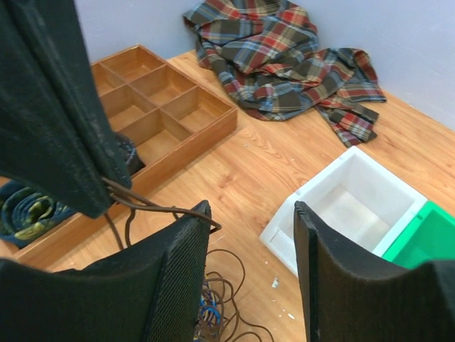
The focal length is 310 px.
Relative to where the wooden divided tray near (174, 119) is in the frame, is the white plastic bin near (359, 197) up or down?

down

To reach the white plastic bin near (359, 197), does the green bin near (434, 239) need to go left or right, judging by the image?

left

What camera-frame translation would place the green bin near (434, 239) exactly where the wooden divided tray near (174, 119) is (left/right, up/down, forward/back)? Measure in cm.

left 36.4 cm, up 16.9 cm, forward 7.2 cm

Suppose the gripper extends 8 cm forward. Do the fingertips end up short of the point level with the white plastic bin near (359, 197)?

yes

